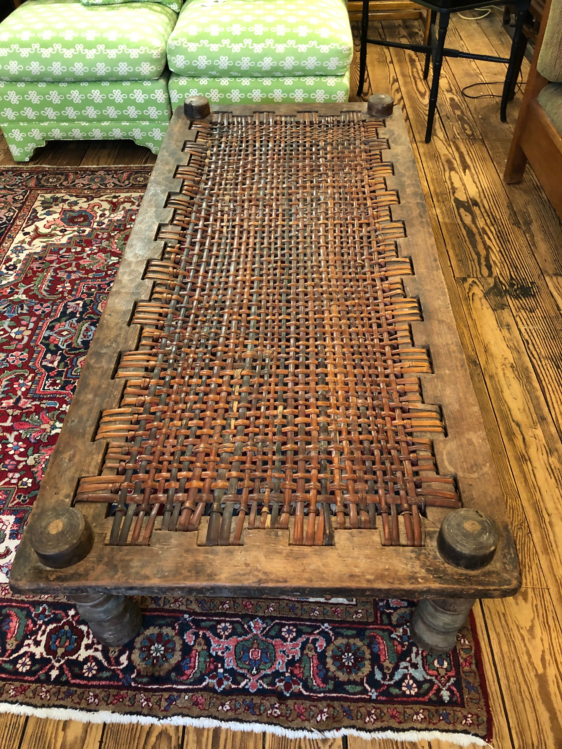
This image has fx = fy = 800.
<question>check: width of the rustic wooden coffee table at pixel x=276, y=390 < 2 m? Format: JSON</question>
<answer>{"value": true}</answer>
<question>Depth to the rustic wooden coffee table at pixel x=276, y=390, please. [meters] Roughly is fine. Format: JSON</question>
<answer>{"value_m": 1.7}</answer>
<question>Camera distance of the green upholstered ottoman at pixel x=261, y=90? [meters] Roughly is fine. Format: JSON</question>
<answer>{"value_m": 3.0}</answer>
